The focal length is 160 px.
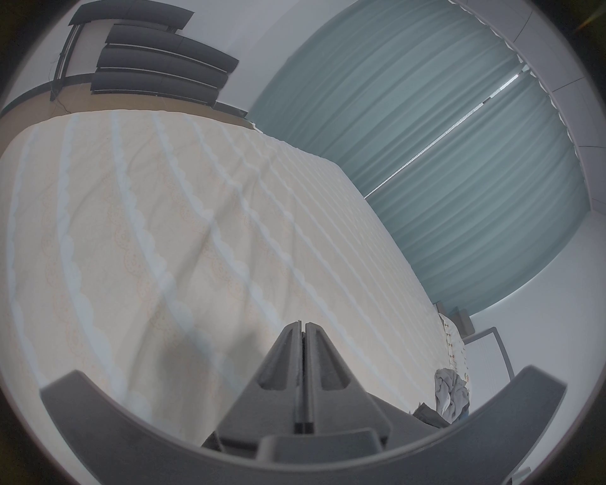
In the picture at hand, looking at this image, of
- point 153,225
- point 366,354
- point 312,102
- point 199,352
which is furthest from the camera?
point 312,102

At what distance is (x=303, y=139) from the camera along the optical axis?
1.439 metres

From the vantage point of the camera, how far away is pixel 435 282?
127.8 cm

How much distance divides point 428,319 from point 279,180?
98.7 cm

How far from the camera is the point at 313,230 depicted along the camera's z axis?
345 millimetres

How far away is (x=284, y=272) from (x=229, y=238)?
0.086 m

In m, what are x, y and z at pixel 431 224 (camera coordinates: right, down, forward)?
(1.096, -0.157, 1.157)

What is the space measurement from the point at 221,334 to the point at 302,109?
1847mm

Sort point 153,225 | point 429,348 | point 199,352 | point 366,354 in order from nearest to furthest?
point 199,352 < point 153,225 < point 366,354 < point 429,348

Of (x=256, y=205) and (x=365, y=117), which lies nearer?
(x=256, y=205)

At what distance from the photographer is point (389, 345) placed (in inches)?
12.15

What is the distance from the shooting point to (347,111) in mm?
1177

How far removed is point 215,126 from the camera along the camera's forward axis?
29.9cm

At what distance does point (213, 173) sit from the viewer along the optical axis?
0.229 m

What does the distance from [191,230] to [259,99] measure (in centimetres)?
214.4

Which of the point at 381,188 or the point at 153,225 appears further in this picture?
the point at 381,188

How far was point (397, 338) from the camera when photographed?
1.144 feet

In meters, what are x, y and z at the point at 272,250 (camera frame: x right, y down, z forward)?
(-0.042, 0.012, 0.230)

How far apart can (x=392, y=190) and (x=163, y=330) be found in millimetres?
1513

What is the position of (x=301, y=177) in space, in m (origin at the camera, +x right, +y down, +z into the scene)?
(-0.001, -0.193, 0.469)

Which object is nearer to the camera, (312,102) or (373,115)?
(373,115)

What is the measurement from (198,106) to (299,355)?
1.986 metres

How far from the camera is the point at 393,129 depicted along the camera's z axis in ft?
3.503
